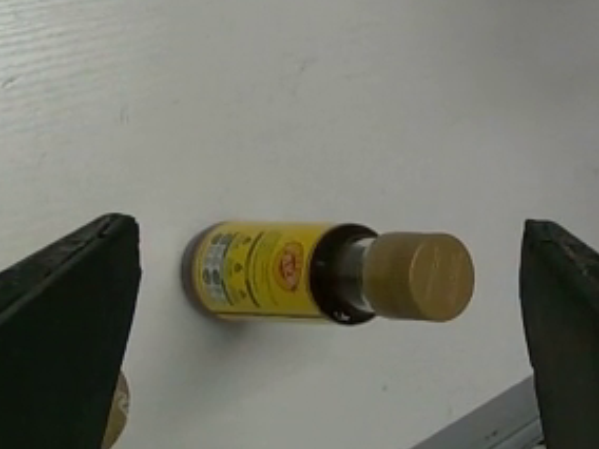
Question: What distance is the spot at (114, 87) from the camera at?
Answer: 36.3 centimetres

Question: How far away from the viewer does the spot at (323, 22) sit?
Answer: 42.2 centimetres

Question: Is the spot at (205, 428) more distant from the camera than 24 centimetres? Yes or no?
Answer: yes

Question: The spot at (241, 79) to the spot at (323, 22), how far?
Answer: 5.9 centimetres

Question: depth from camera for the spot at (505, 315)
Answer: 48.5 centimetres

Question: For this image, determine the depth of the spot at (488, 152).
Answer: 48.1 centimetres

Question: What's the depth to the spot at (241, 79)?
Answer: 39.6 centimetres

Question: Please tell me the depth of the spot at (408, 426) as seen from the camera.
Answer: 44.4 centimetres

